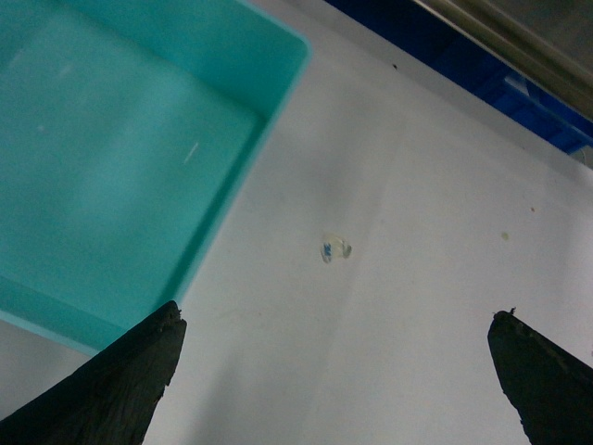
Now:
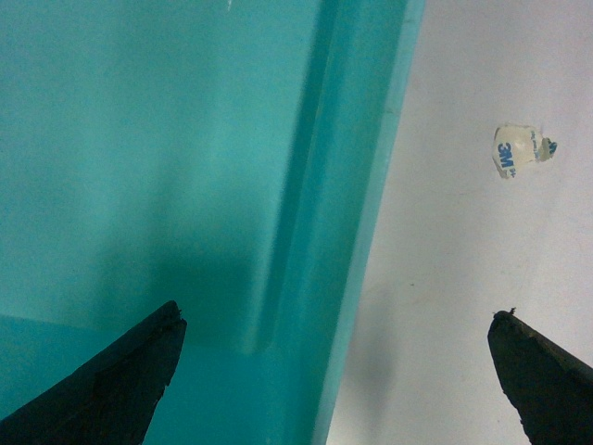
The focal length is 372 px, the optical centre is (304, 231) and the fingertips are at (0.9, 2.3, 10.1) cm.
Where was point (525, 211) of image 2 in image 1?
[335, 285]
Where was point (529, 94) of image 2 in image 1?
[342, 220]
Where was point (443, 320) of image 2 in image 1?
[277, 344]
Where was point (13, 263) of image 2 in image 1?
out of view
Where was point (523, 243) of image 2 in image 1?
[333, 304]
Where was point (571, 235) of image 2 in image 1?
[360, 306]
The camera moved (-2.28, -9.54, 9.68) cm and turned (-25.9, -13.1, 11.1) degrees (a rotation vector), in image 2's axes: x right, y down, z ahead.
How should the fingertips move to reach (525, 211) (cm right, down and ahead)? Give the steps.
Same point in image 1: (335, 285)
Lens distortion: small
Without the rotation = (335, 285) rotated by (25.9, 13.1, -11.1) degrees = (422, 94)
Disparity in y = 94 - 211 = -117 px
Pixels from centre = 94 - 231 = -137 px
Depth = (focal length × move down - pixels from centre × move ahead) / disparity = (372 × (-9.54) - (-137) × 9.68) / (-117) = (-3548.88 - (-1326.16)) / (-117) = -2222.72 / (-117) = 19.0 cm
Right of the camera = (x - centre x) × depth / focal length = (525 - 304) × 19.0 / 372 = 11.3 cm
Down from the camera = (y - centre y) × depth / focal length = (211 - 231) × 19.0 / 372 = -1.0 cm
From the fingertips = (right, down, depth) - fingertips = (11.3, -1.0, 19.0) - (0.9, 2.3, 10.1) = (10.4, -3.3, 8.9) cm
Would the fingertips close on that exact spot? no
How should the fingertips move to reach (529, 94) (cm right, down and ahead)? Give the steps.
Same point in image 1: (342, 220)
Lens distortion: small
Without the rotation = (342, 220) rotated by (25.9, 13.1, -11.1) degrees = (422, 12)
Disparity in x = 422 - 529 = -107 px
Pixels from centre = 422 - 304 = 118 px
Depth = (focal length × move right - pixels from centre × move ahead) / disparity = (372 × (-2.28) - 118 × 9.68) / (-107) = (-848.16 - 1142.24) / (-107) = -1990.4 / (-107) = 18.6 cm
Right of the camera ≈ 11.4 cm
Down from the camera ≈ -7.0 cm
From the fingertips = (right, down, depth) - fingertips = (11.4, -7.0, 18.6) - (0.9, 2.3, 10.1) = (10.5, -9.3, 8.5) cm
Would the fingertips close on that exact spot? no
